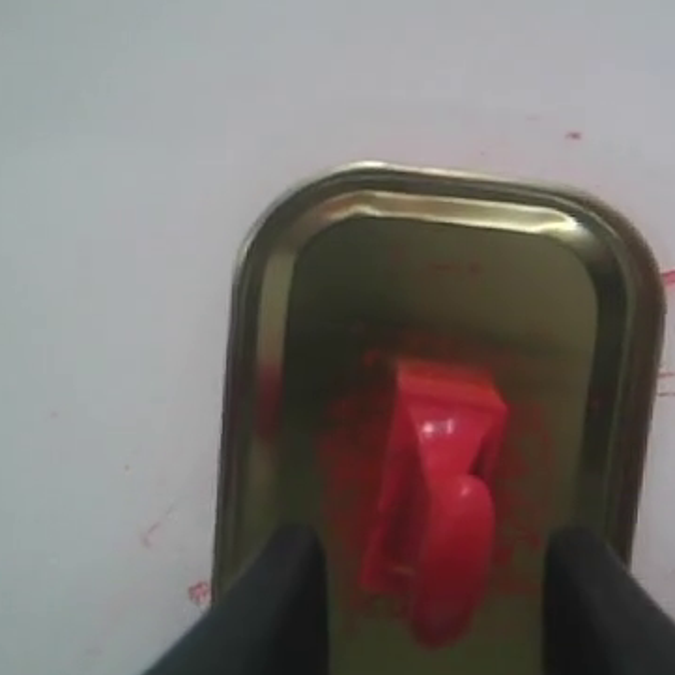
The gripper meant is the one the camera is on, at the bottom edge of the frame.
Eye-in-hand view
The side offset from the fingertips to the tin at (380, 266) works out to 1.1 cm to the left.
The approach-axis offset between the TCP and the tin is 8.4 cm.
